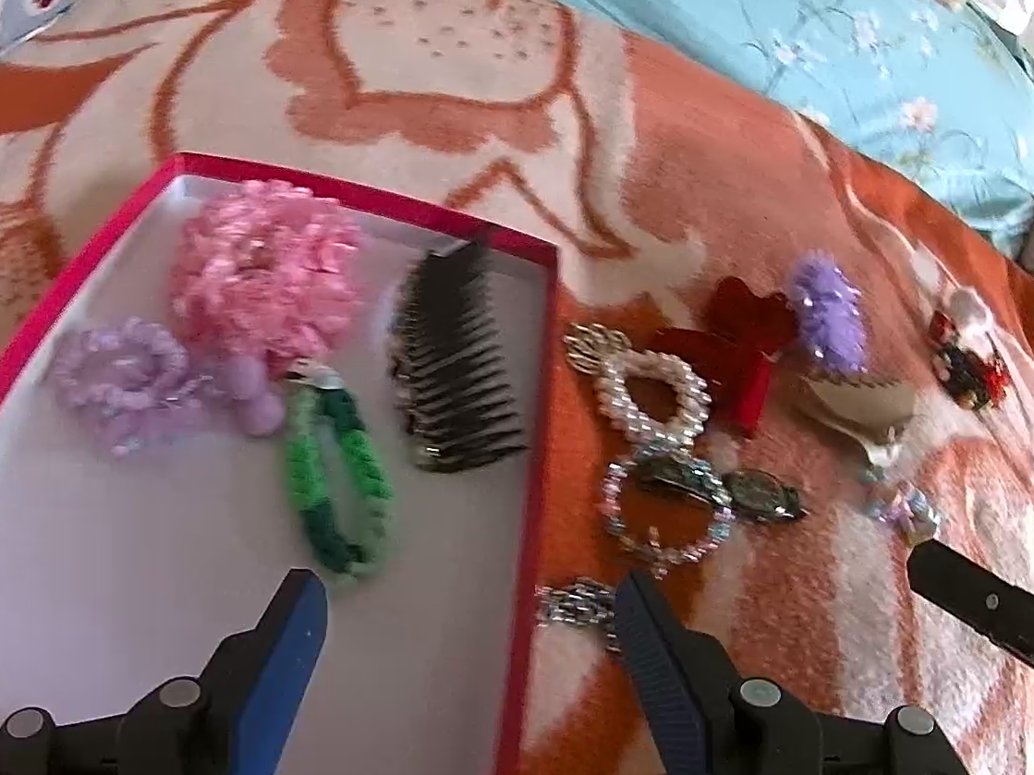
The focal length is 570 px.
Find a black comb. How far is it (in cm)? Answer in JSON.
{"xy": [456, 373], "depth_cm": 22.4}
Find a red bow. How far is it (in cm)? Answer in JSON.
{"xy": [742, 345], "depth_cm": 29.6}
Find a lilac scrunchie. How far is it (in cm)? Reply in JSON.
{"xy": [123, 375], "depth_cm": 18.8}
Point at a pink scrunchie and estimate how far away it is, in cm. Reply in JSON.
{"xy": [263, 272], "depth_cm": 20.7}
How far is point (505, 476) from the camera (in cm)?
22.3
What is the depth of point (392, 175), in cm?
31.7
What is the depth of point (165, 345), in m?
0.195
